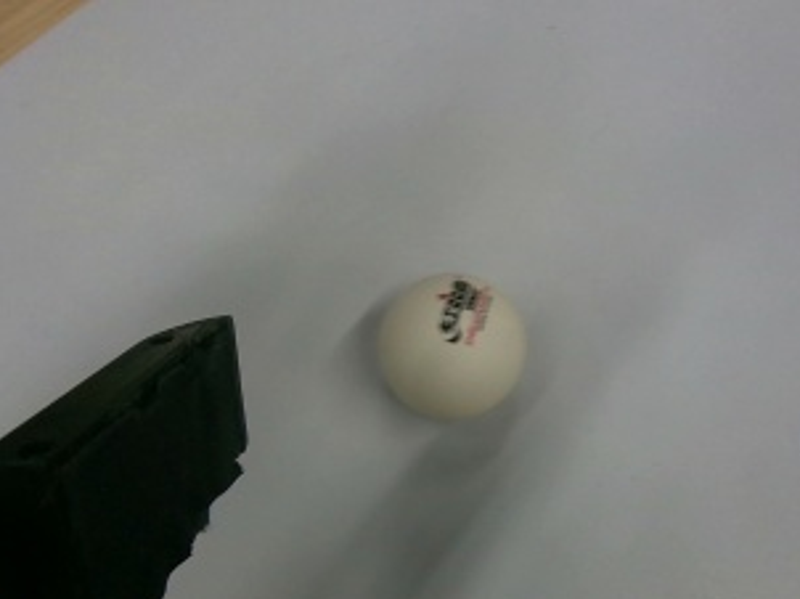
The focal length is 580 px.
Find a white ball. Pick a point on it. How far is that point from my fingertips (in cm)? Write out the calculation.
Where the fingertips would meet: pixel (520, 356), depth ≈ 11.4 cm
White ball: pixel (454, 348), depth ≈ 14.0 cm
Ahead = object depth − fingertip depth = 14.0 − 11.4 = 2.6 cm
Right of the fingertips ≈ -1.4 cm
Down from the fingertips ≈ 0.0 cm
Distance = √(ahead² + right² + down²) = √(2.6² + (-1.4)² + 0.0²) = 3.0 cm
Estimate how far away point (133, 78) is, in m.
0.196
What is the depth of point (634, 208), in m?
0.198
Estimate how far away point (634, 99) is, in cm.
21.0
